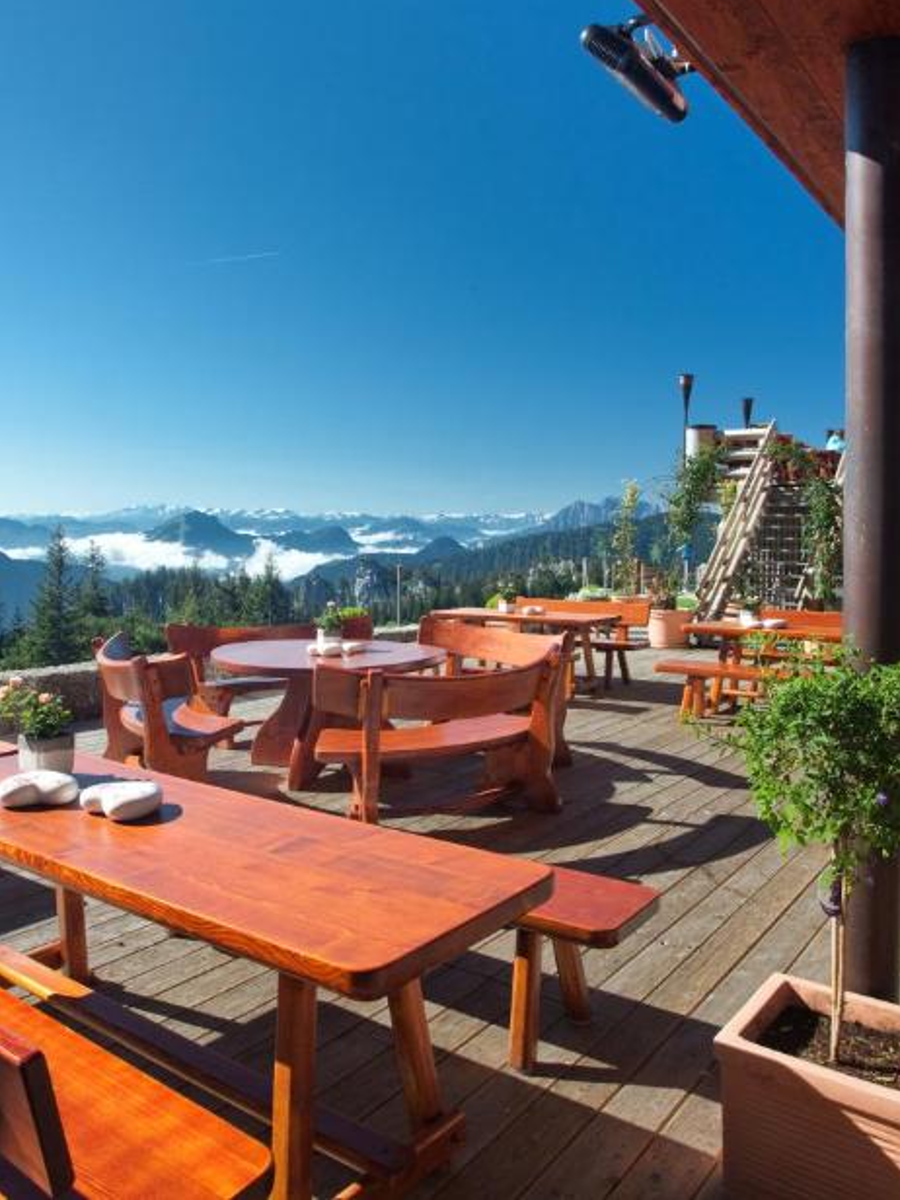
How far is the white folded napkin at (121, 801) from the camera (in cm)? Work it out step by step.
Opposite edges: (79, 801), (163, 801)
Physical span ≈ 19.2 cm
Apparent span = 163 - 79 = 84 px
Focal length ≈ 910 px
Depth = focal length × physical span / apparent span = 910 × 19.2 / 84 = 208.0 cm
